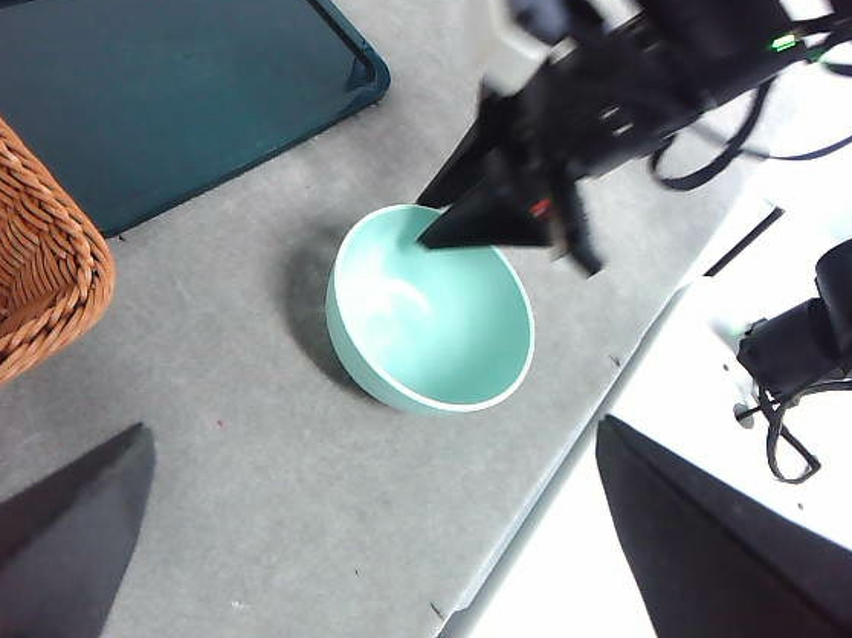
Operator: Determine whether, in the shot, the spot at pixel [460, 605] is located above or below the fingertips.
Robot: below
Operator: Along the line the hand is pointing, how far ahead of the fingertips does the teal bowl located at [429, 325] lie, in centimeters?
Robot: 28
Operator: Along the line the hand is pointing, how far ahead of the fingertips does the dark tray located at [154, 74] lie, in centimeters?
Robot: 33
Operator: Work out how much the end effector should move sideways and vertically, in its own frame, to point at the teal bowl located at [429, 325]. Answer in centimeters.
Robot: right by 3; down by 11
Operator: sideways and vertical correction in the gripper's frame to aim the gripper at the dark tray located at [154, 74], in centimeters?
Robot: left by 14; up by 4
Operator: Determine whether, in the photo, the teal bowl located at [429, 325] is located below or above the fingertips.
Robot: above
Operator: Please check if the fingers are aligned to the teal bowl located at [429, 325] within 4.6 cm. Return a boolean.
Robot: false
